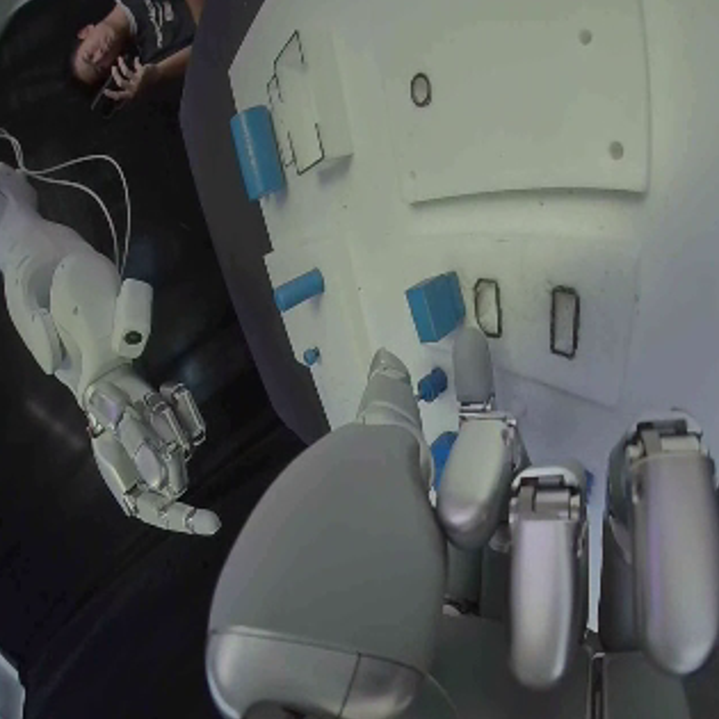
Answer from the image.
> Find the distance between pixel column 596, row 450 and pixel column 544, row 115. I need it in centimeters. A rough figure will do.
roughly 12 centimetres
> How much distance lies between pixel column 523, row 106 and pixel column 448, row 94, point to point, in centimeters? A rough figure will do.
roughly 3 centimetres
> How far back from the lens is the square blue block seen at column 437, row 307, in centimeters? A rough figure will do. Write "missing" for anything that's not in the picture.
roughly 14 centimetres
